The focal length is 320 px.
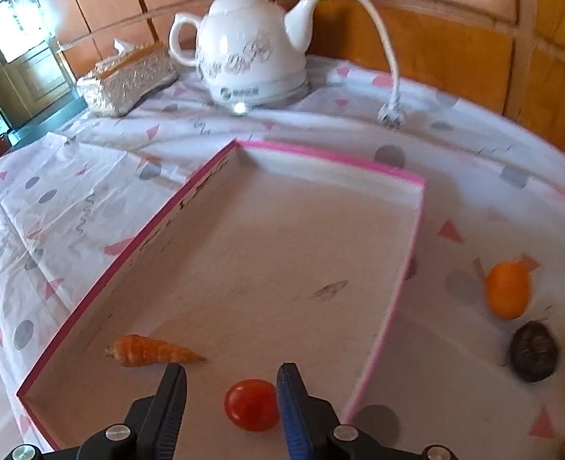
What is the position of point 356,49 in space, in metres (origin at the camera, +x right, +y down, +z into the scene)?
(0.121, -0.276, 0.424)

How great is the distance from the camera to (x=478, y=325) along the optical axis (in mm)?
189

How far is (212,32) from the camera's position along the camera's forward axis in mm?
362

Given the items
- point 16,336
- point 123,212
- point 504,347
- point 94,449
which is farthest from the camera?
point 123,212

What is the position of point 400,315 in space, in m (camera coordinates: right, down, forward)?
(0.080, 0.053, 0.198)

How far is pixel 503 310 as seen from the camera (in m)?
0.179

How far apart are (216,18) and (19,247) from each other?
39.2cm

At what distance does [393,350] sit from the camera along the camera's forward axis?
182mm

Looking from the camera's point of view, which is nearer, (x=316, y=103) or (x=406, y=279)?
(x=406, y=279)

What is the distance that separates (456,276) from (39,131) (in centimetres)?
89.5

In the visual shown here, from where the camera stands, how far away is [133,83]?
0.517m

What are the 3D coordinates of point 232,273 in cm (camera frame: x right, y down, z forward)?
(-3.7, 3.2, 23.0)

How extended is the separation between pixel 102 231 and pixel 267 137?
0.650 feet

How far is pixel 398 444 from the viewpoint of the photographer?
5.61 inches

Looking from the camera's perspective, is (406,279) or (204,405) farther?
(406,279)

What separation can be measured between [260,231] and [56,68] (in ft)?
14.956

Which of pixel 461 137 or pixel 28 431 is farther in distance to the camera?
pixel 461 137

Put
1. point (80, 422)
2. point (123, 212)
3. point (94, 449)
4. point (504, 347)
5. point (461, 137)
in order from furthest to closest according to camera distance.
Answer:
point (461, 137)
point (123, 212)
point (504, 347)
point (80, 422)
point (94, 449)

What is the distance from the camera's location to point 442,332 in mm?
188

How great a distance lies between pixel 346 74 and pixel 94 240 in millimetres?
403

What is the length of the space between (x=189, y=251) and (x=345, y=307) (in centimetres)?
13.0

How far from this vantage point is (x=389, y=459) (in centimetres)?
6.2

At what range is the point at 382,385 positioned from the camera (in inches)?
6.59
